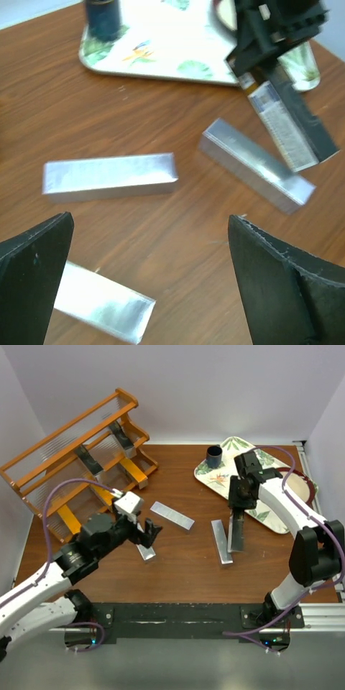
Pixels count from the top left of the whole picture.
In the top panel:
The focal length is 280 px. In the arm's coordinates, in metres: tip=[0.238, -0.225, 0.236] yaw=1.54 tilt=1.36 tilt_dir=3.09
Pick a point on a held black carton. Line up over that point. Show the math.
Held black carton: pixel (292, 127)
Spot straight below the gripper: (139, 284)
Offset right in the image: about 0.178 m
Offset up in the image: about 0.168 m
Image right, in the arm's axes = (cos(yaw), sin(yaw)) = (cos(1.54), sin(1.54)) = (0.031, 1.000)
Image up, in the arm's axes = (-sin(yaw), cos(yaw)) = (-1.000, 0.031)
Move = offset right * image right + offset up * image up = 0.178 * (0.031, 1.000) + 0.168 * (-1.000, 0.031) = (-0.162, 0.183) m
New position = tip + move = (0.238, -0.225) + (-0.162, 0.183) = (0.076, -0.042) m
Distance to move = sqrt((-0.162)^2 + 0.183^2) = 0.244 m
Lined up to begin with (within 0.02 m)? 0.244 >= 0.02, so no
